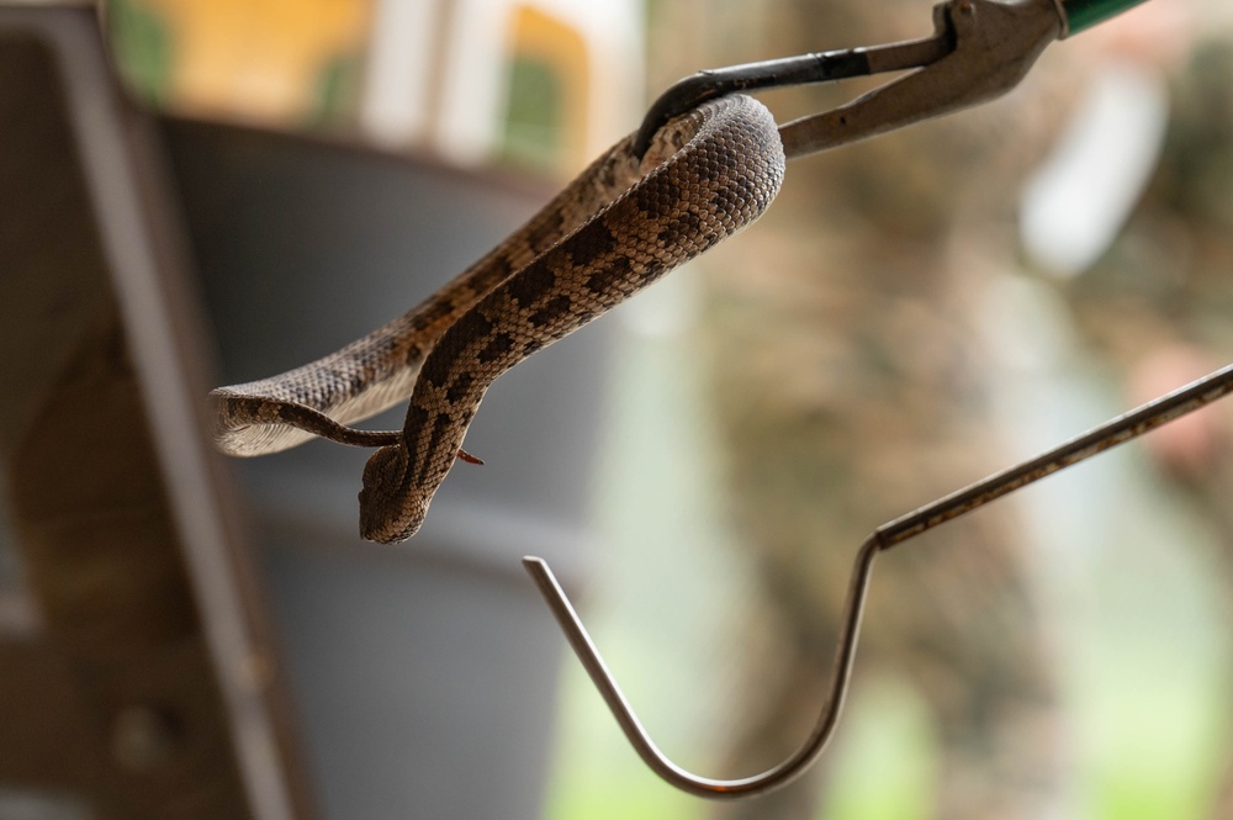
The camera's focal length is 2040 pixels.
Tell me the distance from the viewpoint to the black rubber tip of tongs.
roughly 69.2 centimeters

Range to point (630, 250)?
roughly 60.5 centimeters

Please determine how far apart the black rubber tip of tongs @ (789, 77) and the brown snake @ (516, 307) are.
roughly 14.7 centimeters

Between point (952, 43) and point (703, 225), what's the distance?
roughly 15.2 centimeters

